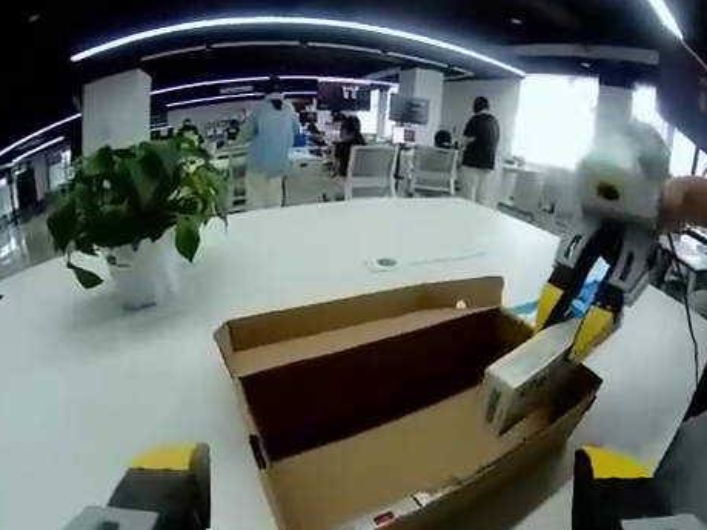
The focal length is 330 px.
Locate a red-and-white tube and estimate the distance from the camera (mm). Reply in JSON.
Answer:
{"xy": [371, 520], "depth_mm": 177}

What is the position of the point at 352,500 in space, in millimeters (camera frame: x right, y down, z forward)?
(-6, 192, 216)

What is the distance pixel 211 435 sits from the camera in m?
0.276

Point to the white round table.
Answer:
[25, 392]

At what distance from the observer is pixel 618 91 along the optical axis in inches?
115.79

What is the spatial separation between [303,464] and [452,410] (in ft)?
0.541

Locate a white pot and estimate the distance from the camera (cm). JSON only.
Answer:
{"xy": [146, 274], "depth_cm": 48.3}

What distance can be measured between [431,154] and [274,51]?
11.889 ft

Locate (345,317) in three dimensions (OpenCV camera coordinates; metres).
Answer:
(-0.012, 0.071, 0.436)

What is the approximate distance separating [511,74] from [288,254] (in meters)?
5.945

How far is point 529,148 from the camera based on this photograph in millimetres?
4515

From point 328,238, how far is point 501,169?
421.7cm

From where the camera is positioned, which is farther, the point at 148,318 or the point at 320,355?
the point at 148,318

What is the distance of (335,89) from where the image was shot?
9.831 ft

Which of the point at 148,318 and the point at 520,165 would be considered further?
the point at 520,165

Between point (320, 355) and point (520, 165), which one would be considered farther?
point (520, 165)

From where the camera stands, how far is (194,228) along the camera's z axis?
46.6cm

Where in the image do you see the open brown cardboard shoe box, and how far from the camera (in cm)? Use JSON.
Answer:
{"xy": [394, 438], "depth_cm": 27.8}

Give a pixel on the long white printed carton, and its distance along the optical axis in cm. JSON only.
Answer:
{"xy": [532, 369], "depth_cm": 19.2}

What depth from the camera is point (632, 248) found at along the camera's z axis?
18.8 centimetres

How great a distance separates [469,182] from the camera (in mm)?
3472

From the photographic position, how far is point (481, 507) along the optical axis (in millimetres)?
201
